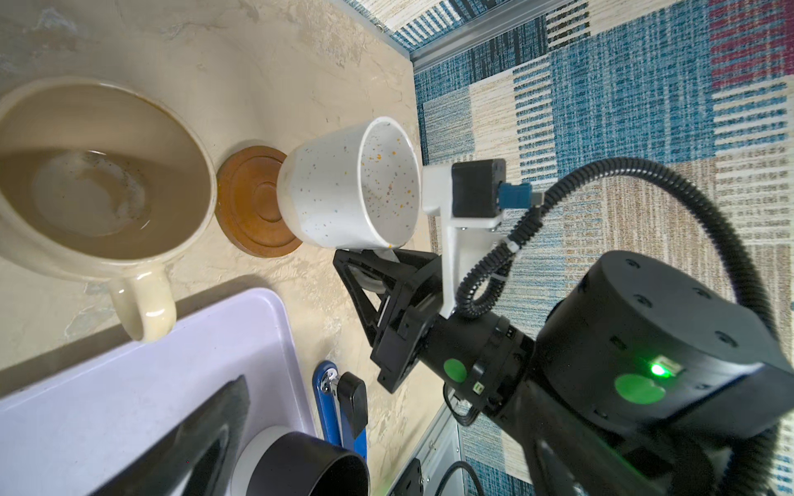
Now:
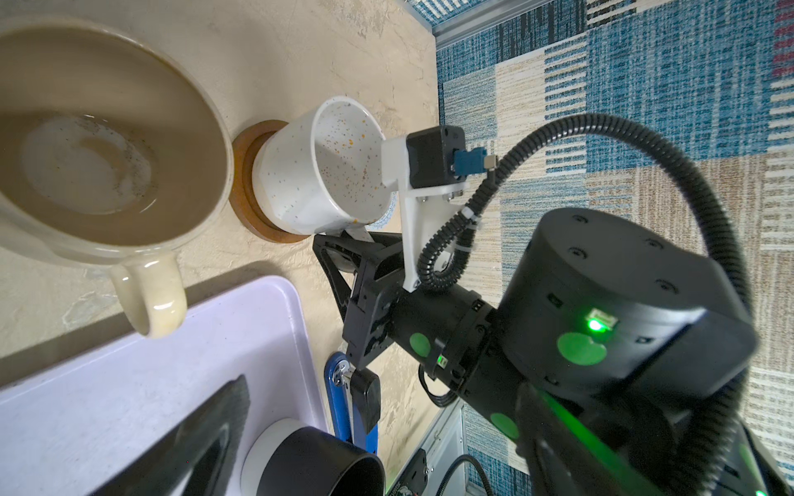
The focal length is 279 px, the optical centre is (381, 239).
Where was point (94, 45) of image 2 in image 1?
[98, 96]
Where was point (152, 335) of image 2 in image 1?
[145, 339]
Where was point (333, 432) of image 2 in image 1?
[322, 437]
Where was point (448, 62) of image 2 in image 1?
[426, 84]
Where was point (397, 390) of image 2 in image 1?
[387, 399]
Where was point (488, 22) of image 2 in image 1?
[460, 47]
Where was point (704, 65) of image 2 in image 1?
[653, 80]
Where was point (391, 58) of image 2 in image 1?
[370, 84]
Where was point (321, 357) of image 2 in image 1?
[309, 366]
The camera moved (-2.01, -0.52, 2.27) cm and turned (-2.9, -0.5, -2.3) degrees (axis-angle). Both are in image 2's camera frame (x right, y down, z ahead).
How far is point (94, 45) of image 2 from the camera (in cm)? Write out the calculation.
Same point in image 1: (98, 96)
Lens distortion: small, but non-square pixels can throw off triangulation
Depth: about 11.1 cm
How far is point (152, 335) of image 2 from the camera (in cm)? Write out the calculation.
Same point in image 1: (145, 339)
Lens distortion: small
Corrected for the turn = (145, 339) rotated by (2.9, 0.5, 2.3) degrees = (149, 313)
Parallax in y = 313 - 335 = -22 px
Pixels from centre = 313 - 239 = 74 px
Depth = (focal length * move down - pixels from centre * move ahead) / parallax = (279 * (-0.52) - 74 * 2.27) / (-22) = (-145.08 - 167.98) / (-22) = -313.06 / (-22) = 14.2 cm
